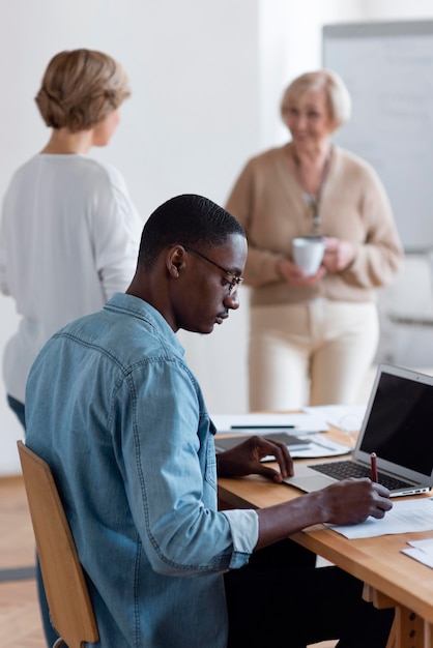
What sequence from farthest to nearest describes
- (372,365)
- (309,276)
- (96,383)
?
(372,365) → (309,276) → (96,383)

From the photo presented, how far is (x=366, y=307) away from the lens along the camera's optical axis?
3428 millimetres

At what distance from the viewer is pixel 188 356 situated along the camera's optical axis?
4.59 meters

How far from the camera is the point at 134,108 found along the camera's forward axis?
4.43 m

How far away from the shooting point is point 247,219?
3482 millimetres

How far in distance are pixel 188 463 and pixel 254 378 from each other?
189cm

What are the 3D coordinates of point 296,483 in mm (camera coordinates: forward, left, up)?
(1986, -157, -313)

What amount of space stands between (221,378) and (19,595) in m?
1.67

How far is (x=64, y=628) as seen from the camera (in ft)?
5.55

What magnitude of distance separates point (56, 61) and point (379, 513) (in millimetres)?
1500

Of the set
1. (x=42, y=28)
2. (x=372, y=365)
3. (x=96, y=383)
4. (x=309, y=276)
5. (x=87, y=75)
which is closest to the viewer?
(x=96, y=383)

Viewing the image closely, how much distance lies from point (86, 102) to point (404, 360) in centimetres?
331

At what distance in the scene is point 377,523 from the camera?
67.9 inches

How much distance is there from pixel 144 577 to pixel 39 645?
4.92ft

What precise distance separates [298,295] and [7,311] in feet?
5.24

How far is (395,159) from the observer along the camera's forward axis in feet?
16.1

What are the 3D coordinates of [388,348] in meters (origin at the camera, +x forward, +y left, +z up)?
(5.45, -0.92, -0.13)

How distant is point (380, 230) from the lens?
346cm

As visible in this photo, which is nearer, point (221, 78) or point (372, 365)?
point (221, 78)

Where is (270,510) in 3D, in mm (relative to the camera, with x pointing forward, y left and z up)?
(1585, -85, -291)

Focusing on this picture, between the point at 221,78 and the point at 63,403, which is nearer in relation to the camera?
the point at 63,403

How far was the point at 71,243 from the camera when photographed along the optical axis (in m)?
2.51

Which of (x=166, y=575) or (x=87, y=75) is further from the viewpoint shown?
(x=87, y=75)
